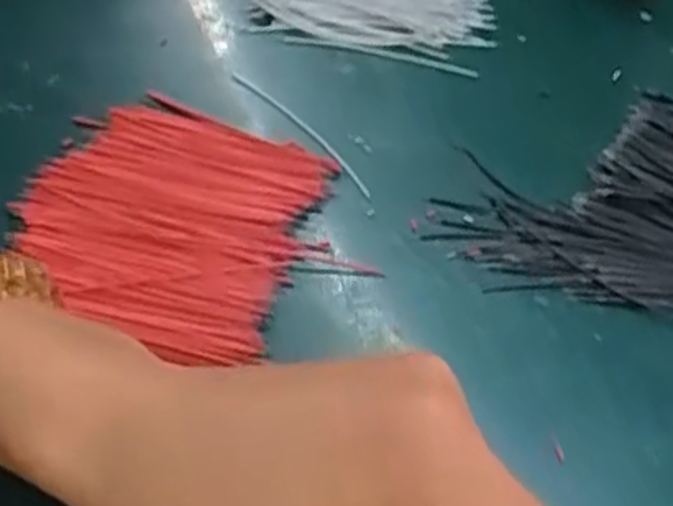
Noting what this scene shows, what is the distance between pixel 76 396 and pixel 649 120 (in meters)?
0.238

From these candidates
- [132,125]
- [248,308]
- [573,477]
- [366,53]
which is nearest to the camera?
[573,477]

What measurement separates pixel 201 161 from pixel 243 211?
2.5 centimetres

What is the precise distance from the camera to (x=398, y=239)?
0.322 meters

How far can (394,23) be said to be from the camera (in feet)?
1.295

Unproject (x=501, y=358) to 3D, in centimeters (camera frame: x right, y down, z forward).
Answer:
(5.0, 3.2, 29.0)

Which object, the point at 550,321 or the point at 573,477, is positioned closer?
the point at 573,477

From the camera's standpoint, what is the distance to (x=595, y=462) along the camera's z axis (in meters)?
0.269

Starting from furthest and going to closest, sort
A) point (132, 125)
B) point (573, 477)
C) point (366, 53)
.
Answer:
point (366, 53) → point (132, 125) → point (573, 477)

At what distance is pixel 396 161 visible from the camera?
34.3 cm

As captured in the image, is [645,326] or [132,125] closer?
[645,326]

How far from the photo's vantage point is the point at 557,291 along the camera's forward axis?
30.7 centimetres

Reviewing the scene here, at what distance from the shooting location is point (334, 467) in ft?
0.604

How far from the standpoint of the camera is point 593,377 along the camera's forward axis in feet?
0.939

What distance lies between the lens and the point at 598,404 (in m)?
0.281

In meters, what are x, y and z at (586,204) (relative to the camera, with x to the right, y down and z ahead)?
(0.087, -0.017, 0.326)

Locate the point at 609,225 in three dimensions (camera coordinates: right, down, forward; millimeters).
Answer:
(92, -9, 316)

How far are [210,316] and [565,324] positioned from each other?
111mm

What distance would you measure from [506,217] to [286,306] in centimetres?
8.3

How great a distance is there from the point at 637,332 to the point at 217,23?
207 mm

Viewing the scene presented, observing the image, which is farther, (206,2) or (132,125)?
(206,2)

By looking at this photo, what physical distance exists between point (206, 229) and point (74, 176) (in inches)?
1.96

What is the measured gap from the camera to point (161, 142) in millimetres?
331
